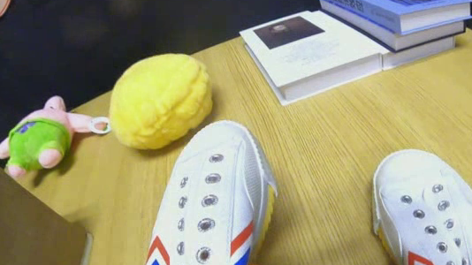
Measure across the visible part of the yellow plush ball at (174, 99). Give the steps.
Physical size ≈ 13.5 cm
Edge pixels: (109, 106), (211, 96)
Apparent size = √((211 - 109)² + (106 - 96)²) = 102 px
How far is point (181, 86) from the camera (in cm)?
34.8
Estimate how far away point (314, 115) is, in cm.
35.2
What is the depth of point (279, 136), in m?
0.343
